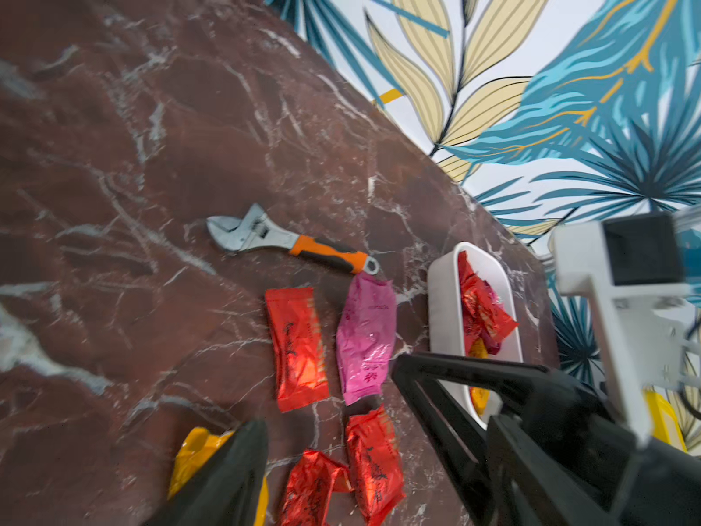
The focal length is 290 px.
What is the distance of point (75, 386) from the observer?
210mm

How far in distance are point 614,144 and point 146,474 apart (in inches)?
31.99

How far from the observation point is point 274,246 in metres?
0.316

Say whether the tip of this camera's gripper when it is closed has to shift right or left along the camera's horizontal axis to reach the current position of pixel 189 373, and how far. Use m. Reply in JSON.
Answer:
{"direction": "left", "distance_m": 0.136}

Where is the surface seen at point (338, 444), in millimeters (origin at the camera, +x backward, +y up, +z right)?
(-305, -174, -12)

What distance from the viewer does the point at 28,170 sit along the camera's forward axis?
22.8 cm

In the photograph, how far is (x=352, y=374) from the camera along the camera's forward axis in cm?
31.1

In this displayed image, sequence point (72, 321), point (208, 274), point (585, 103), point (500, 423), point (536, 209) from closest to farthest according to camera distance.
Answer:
point (500, 423) < point (72, 321) < point (208, 274) < point (585, 103) < point (536, 209)

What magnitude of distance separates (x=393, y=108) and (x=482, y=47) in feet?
0.550

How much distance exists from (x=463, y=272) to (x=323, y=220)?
230mm

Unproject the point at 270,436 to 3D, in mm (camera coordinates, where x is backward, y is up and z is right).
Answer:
(-269, -144, -70)

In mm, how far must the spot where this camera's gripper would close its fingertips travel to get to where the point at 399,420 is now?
298

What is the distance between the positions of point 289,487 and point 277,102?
39.3 centimetres

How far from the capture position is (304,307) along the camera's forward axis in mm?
315

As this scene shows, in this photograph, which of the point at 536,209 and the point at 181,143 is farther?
the point at 536,209

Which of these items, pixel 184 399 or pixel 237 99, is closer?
pixel 184 399

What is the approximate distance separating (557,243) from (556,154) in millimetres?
580

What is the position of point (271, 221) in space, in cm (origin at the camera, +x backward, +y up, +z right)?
(-33.1, 4.3, -8.4)

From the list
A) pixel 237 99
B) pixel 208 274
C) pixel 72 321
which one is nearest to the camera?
pixel 72 321

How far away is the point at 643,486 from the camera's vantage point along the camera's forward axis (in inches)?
3.94

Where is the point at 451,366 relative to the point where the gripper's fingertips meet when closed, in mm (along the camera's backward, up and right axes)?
(-58, -1, 46)

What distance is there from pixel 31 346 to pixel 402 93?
545 millimetres

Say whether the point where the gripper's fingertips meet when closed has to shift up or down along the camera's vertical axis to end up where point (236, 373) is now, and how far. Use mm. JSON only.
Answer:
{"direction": "down", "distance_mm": 40}

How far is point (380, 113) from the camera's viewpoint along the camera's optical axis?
1.707 ft

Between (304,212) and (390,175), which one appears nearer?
(304,212)

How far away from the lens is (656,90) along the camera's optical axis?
444 millimetres

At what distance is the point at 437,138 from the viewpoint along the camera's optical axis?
0.584 m
